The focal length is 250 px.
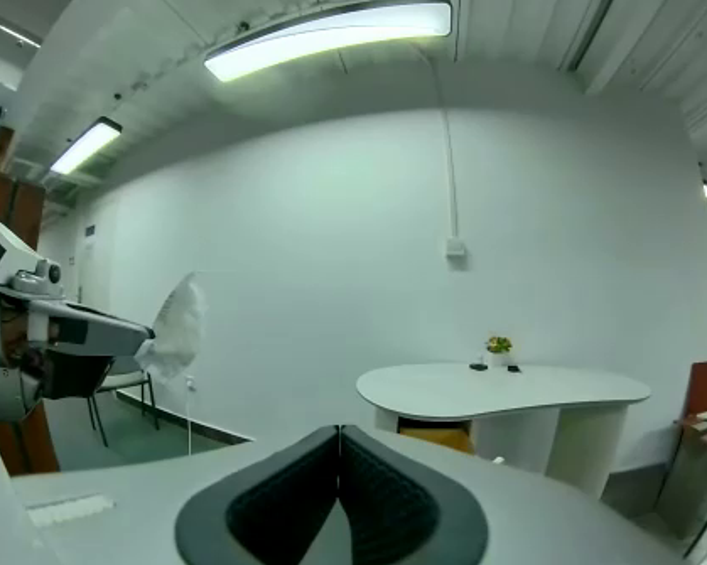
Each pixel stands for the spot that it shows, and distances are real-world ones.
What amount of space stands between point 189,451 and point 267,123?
232.5cm

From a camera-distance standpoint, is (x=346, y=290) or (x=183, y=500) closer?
(x=183, y=500)

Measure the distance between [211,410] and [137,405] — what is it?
1057 mm

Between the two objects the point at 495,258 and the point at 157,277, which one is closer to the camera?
the point at 495,258

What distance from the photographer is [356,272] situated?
1349 mm

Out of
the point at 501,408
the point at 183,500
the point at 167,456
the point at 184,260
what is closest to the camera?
the point at 183,500

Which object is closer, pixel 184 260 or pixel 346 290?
pixel 346 290

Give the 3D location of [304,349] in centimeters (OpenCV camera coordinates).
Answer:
(-27.4, 37.8, 138.5)

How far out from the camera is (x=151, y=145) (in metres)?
1.960

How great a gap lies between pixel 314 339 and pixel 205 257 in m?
0.981

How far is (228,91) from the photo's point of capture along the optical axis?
1.650 meters

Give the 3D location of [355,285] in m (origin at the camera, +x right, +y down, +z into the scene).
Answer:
(0.009, 0.017, 1.345)

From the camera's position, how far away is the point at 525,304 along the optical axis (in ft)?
3.707

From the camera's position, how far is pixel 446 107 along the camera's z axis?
130.6 cm

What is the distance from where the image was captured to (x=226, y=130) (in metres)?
1.685

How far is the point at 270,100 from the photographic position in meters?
1.612

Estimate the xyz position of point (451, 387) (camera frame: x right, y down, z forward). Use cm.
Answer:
(35.7, 37.3, 84.9)

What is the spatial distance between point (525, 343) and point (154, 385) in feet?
8.800

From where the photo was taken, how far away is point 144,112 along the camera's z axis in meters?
1.643

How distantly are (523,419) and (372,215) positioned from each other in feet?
4.424

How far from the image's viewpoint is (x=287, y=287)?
1.439m

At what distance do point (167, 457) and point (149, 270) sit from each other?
4.778ft

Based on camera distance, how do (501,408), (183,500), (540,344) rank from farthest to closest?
(540,344) > (501,408) > (183,500)
